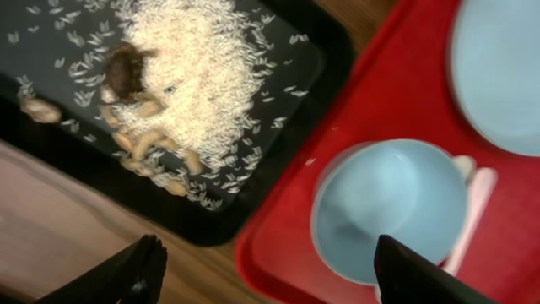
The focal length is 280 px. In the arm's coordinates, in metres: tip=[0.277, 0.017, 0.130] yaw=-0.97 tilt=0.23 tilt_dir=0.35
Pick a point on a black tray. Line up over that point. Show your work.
Black tray: at (325, 60)
Spot straight below the gripper: (259, 154)
Error right in the image: about 0.051 m
Error up in the image: about 0.076 m
Image right, in the arm's axes = (cos(yaw), sin(yaw)) = (cos(-0.97), sin(-0.97)) = (0.565, -0.825)
Image up, in the arm's axes = (-sin(yaw), cos(yaw)) = (0.825, 0.565)
Move = error right * image right + error up * image up = 0.051 * (0.565, -0.825) + 0.076 * (0.825, 0.565) = (0.092, 0.001) m
Goal = tip + move = (0.277, 0.017) + (0.092, 0.001) = (0.369, 0.018) m
Length of the move = sqrt(0.092^2 + 0.001^2) = 0.092 m
Lined up before the move (within 0.02 m)? 0.092 >= 0.02, so no
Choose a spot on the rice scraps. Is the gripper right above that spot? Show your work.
Rice scraps: at (198, 80)
Spot straight below the gripper: (259, 154)
Error right in the image: about -0.046 m
Error up in the image: about 0.060 m
Image right, in the arm's axes = (cos(yaw), sin(yaw)) = (cos(-0.97), sin(-0.97)) = (0.565, -0.825)
Image up, in the arm's axes = (-sin(yaw), cos(yaw)) = (0.825, 0.565)
Move = error right * image right + error up * image up = -0.046 * (0.565, -0.825) + 0.060 * (0.825, 0.565) = (0.024, 0.072) m
Goal = tip + move = (0.277, 0.017) + (0.024, 0.072) = (0.301, 0.089) m
Length of the move = sqrt(0.024^2 + 0.072^2) = 0.076 m
Lined up (within 0.02 m)? 0.076 >= 0.02, so no
